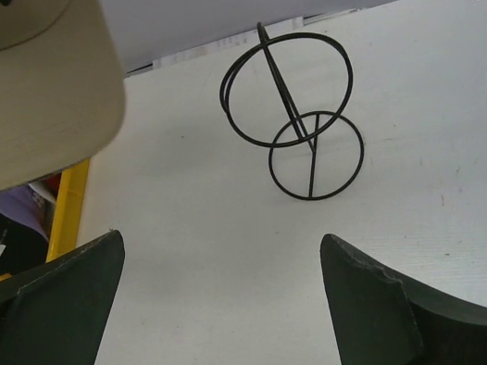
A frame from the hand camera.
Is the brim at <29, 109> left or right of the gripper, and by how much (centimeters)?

11.4 cm to the left

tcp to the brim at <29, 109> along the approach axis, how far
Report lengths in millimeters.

89 mm

